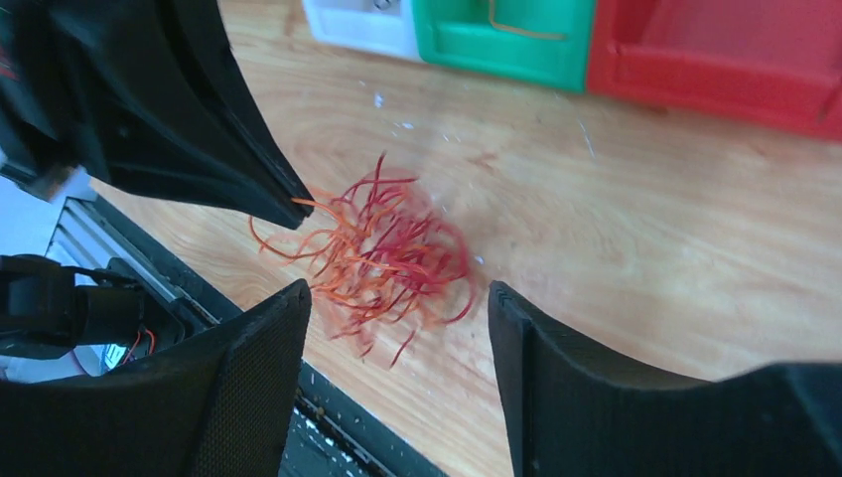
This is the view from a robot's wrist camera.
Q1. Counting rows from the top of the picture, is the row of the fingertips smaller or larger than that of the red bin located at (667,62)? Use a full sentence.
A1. The row number is larger for the fingertips.

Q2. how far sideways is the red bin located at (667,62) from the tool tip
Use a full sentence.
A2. The left/right displacement of the red bin located at (667,62) relative to the tool tip is 13.1cm to the right.

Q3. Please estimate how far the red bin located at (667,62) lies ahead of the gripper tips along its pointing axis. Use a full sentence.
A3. The red bin located at (667,62) lies ahead of the gripper tips, along the gripper axis, by 12.1cm.

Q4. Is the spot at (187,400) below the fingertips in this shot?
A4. Yes.

